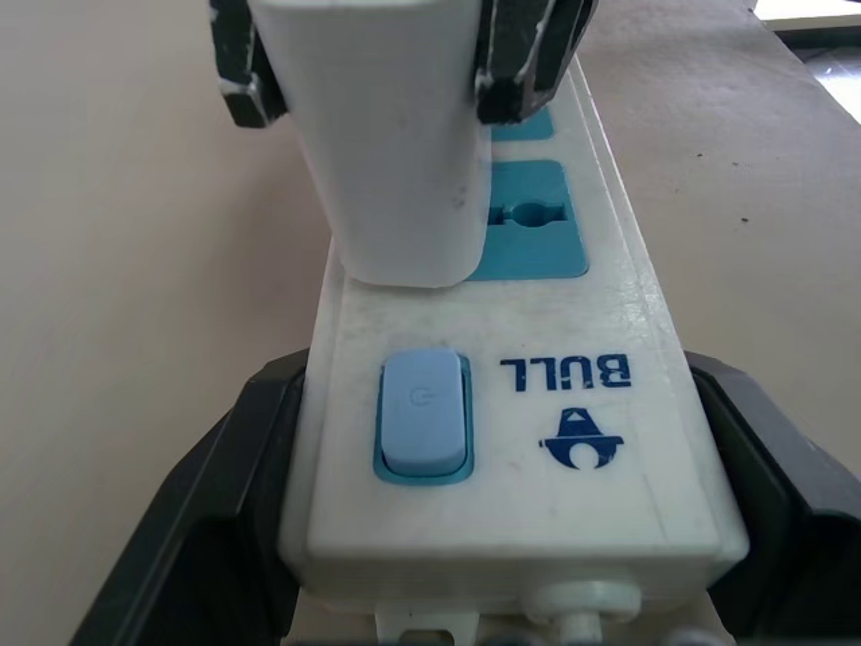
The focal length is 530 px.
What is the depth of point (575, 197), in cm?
10.1
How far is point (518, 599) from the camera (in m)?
0.072
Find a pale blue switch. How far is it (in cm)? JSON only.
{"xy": [423, 420], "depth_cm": 7.0}
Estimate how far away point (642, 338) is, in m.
0.080
